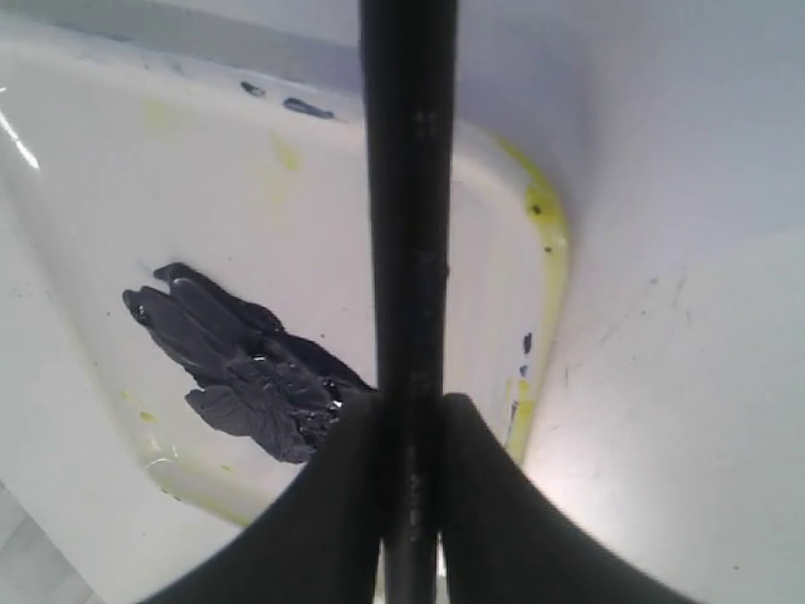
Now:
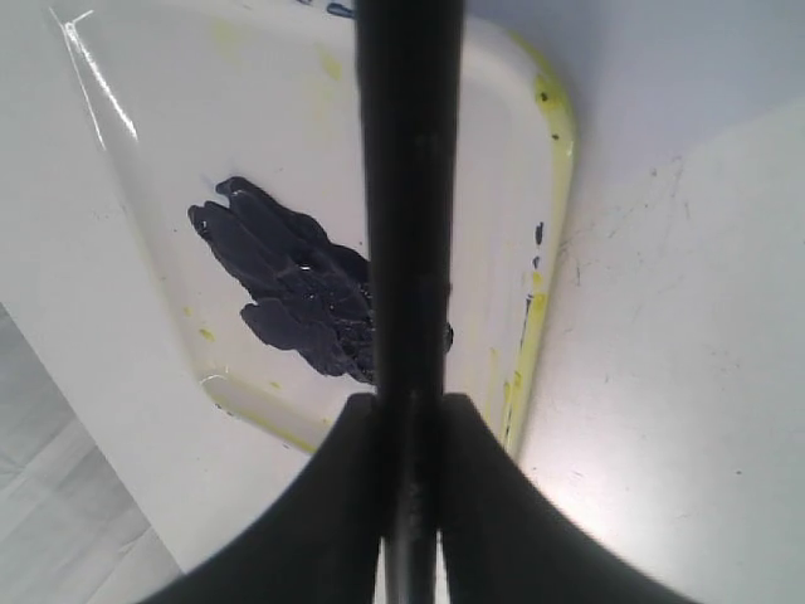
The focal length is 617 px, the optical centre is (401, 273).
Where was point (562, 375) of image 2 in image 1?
[549, 471]
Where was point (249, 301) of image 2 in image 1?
[195, 387]
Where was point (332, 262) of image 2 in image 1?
[290, 353]
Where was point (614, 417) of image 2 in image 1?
[605, 513]
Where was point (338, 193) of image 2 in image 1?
[296, 285]
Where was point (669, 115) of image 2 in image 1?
[671, 225]
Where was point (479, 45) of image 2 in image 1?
[460, 153]
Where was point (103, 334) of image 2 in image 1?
[30, 410]
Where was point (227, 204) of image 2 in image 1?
[167, 290]
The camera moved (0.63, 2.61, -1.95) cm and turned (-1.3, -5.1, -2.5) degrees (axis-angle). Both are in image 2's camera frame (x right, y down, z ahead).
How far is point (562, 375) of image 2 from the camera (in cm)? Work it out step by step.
In image 1: (549, 471)
Lens distortion: small
With the camera's turn undone = (549, 471) rotated by (1.3, 5.1, 2.5) degrees = (598, 468)
Disparity in y = 468 - 375 = 93 px
Pixels from centre = 468 - 273 = 195 px
Depth = (focal length · move down - pixels from centre · move ahead) / disparity = (617 · 2.61 - 195 · (-1.95)) / 93 = (1610.37 - (-380.25)) / 93 = 1990.62 / 93 = 21.4 cm
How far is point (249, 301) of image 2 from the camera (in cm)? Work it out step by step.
In image 1: (195, 387)
Lens distortion: small
With the camera's turn undone = (195, 387) rotated by (1.3, 5.1, 2.5) degrees = (251, 362)
Disparity in y = 362 - 301 = 61 px
Pixels from centre = 362 - 273 = 89 px
Depth = (focal length · move down - pixels from centre · move ahead) / disparity = (617 · 2.61 - 89 · (-1.95)) / 61 = (1610.37 - (-173.55)) / 61 = 1783.92 / 61 = 29.2 cm
